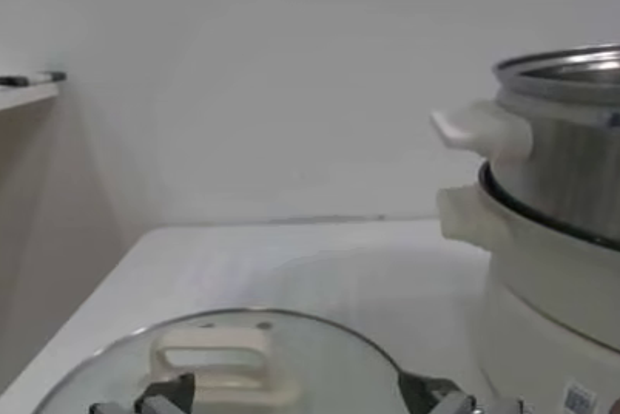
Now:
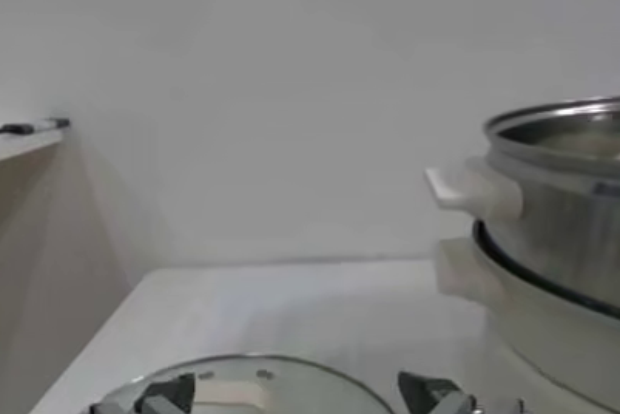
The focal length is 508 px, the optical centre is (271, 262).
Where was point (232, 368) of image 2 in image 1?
[233, 320]
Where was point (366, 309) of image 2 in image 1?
[366, 267]
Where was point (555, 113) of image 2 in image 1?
[567, 60]
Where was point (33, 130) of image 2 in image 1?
[27, 83]
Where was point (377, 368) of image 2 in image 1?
[378, 324]
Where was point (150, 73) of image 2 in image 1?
[148, 24]
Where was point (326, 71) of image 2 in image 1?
[329, 24]
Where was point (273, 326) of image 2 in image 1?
[273, 282]
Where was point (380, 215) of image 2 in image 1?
[381, 174]
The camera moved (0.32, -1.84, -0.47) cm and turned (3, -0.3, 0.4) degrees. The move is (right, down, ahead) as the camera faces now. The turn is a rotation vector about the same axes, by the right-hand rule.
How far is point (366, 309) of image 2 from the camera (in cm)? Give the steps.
Match in image 1: (366, 267)
Lens distortion: small
Without the rotation = (366, 267) rotated by (-3, 0.3, -0.4) degrees = (369, 293)
Shift in y = 293 − 309 = -16 px
Pixels from centre = 293 − 262 = 31 px
Depth = (focal length × move down − pixels from centre × move ahead) ÷ shift = (508 × (-1.84) − 31 × (-0.47)) ÷ (-16) = (-934.72 − (-14.57)) ÷ (-16) = -920.15 ÷ (-16) = 57.5 cm
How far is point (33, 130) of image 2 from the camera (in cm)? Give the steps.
Match in image 1: (27, 83)
Lens distortion: small
Without the rotation = (27, 83) rotated by (-3, 0.3, -0.4) degrees = (33, 114)
Shift in y = 114 − 130 = -16 px
Pixels from centre = 114 − 262 = -148 px
Depth = (focal length × move down − pixels from centre × move ahead) ÷ shift = (508 × (-1.84) − (-148) × (-0.47)) ÷ (-16) = (-934.72 − 69.56) ÷ (-16) = -1004.28 ÷ (-16) = 62.8 cm
